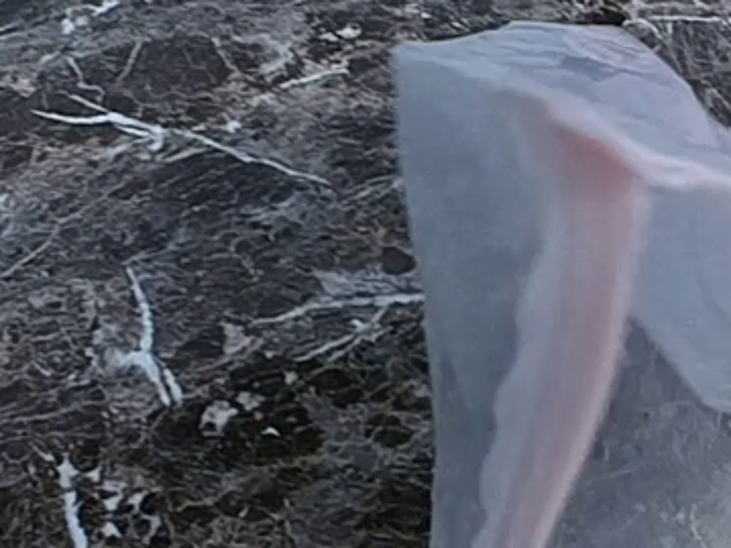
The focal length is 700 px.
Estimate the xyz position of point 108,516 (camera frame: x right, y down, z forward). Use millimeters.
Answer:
(-100, 91, 247)

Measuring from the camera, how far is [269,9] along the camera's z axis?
42.2 centimetres

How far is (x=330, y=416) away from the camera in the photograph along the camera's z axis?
28.2cm

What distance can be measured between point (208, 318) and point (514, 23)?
29.2cm

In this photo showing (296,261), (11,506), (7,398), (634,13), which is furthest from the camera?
(634,13)

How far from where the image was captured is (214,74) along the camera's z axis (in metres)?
0.382

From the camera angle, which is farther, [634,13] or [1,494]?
[634,13]

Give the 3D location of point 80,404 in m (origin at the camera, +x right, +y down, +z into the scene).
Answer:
(-0.118, 0.052, 0.269)

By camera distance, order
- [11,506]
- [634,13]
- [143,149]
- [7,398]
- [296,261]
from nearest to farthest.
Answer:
[11,506] → [7,398] → [296,261] → [143,149] → [634,13]

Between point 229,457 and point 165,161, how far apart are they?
0.156m

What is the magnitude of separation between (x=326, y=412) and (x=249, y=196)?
0.116 meters

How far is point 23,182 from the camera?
1.067 feet

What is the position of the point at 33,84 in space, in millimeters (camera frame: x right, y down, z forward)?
(-192, -109, 363)

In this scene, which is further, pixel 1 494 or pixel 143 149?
pixel 143 149

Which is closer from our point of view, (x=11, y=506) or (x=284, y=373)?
(x=11, y=506)

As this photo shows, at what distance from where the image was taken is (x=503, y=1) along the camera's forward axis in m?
0.465

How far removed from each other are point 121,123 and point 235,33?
0.097 m

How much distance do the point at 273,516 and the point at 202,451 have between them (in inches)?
1.51

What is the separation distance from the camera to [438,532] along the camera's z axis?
259 millimetres

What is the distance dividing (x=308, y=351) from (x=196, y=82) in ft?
0.580

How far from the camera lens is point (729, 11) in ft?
1.734

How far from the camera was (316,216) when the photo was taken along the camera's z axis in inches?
13.25

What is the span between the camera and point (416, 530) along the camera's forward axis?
26.0 centimetres
